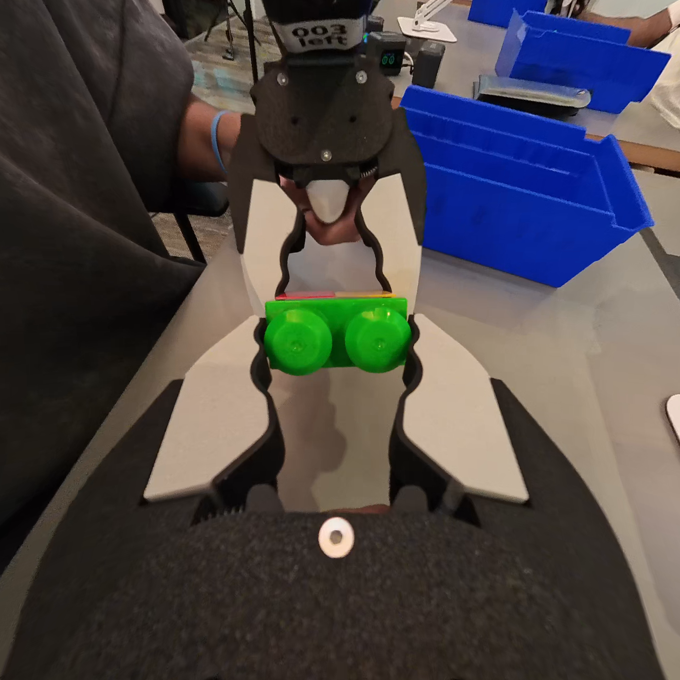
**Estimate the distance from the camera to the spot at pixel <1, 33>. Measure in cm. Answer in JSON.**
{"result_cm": 15.5}

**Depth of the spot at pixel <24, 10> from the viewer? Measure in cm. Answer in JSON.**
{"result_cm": 16.2}

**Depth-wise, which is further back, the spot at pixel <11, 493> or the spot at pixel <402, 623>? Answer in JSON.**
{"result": "spot at pixel <11, 493>"}

